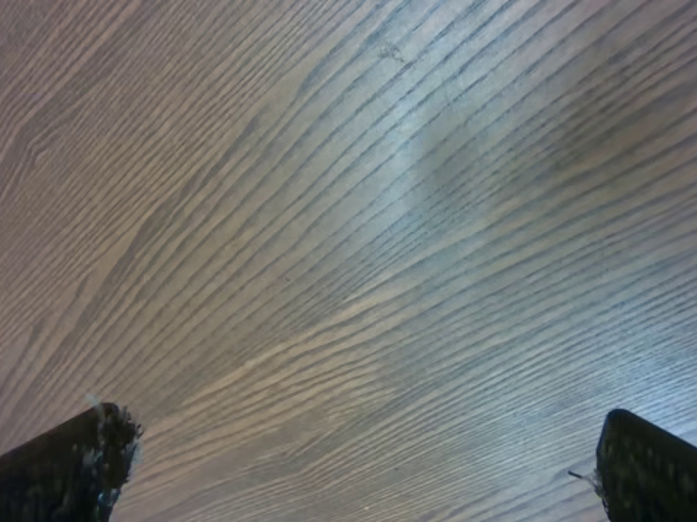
the spot at (x=42, y=318) behind the spot at (x=564, y=93) (depth) (cm)	16.9
estimated depth of the spot at (x=506, y=406) (cm)	28.7
camera depth of the spot at (x=64, y=147) (cm)	32.5
farther from lens, the spot at (x=539, y=203) or the spot at (x=219, y=387)	spot at (x=219, y=387)
range to the spot at (x=549, y=112) (cm)	22.6
